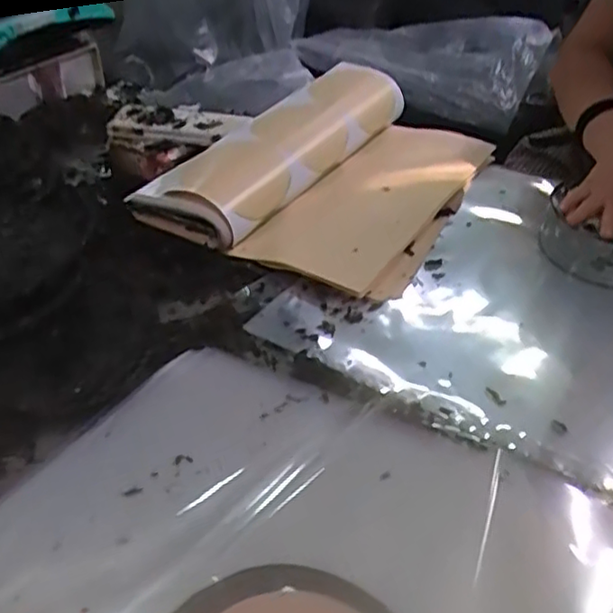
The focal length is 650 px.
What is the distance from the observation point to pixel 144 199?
32.88 inches

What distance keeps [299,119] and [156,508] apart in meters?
0.645

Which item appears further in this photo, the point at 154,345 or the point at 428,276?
the point at 428,276

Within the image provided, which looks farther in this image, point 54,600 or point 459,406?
point 459,406

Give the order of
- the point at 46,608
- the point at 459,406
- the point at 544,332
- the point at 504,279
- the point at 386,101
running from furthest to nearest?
the point at 386,101 → the point at 504,279 → the point at 544,332 → the point at 459,406 → the point at 46,608

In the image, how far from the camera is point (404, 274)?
786mm

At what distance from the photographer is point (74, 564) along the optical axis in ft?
1.558

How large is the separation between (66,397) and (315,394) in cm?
23.0

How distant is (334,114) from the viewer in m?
1.013

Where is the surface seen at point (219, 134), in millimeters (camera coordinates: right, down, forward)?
(-121, -239, 904)

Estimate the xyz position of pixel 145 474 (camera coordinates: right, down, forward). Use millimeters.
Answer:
(-133, 139, 537)

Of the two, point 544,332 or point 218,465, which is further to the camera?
point 544,332

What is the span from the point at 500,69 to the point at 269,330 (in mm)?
1444

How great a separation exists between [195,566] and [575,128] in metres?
0.791

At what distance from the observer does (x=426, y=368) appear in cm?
67.2

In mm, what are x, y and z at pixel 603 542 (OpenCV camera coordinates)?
(233, 185, 509)

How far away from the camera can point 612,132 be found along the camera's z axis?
87.7 centimetres

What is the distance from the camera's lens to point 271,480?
1.620ft

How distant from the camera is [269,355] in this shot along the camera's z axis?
2.231ft

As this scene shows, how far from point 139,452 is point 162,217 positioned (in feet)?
1.231

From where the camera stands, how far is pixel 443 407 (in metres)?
0.624

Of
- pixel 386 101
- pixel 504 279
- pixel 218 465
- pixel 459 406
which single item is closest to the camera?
pixel 218 465

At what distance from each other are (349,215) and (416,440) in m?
0.385
